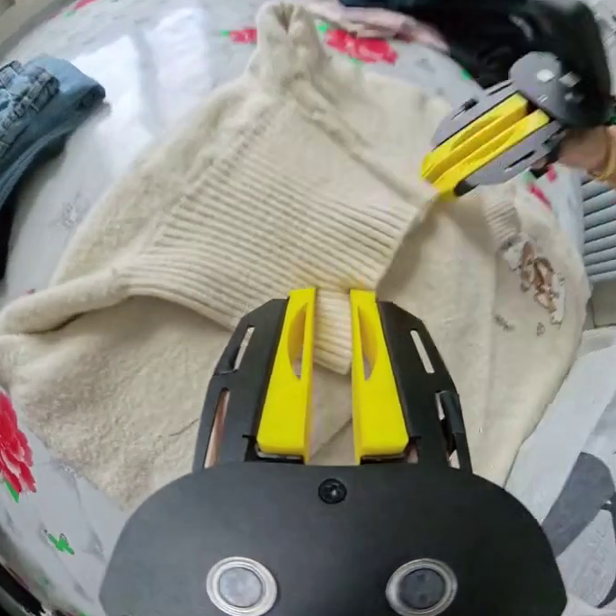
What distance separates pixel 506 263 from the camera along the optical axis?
0.739 feet

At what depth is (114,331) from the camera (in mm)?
140

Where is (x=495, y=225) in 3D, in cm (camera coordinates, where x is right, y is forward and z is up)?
(20.5, 21.9, 9.0)

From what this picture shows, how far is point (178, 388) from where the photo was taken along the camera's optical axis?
5.70 inches

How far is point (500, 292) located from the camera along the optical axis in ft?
0.713

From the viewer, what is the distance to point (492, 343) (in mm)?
203

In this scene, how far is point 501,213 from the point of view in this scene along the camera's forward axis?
0.721 feet

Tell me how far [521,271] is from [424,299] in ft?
0.582

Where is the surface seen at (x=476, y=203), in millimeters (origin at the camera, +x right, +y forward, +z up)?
(175, 214, 110)

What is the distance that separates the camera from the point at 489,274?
0.211 meters

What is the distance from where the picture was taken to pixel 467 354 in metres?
0.192

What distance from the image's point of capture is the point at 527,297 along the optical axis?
227 millimetres

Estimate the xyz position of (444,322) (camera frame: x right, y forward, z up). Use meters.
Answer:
(0.108, 0.182, -0.012)
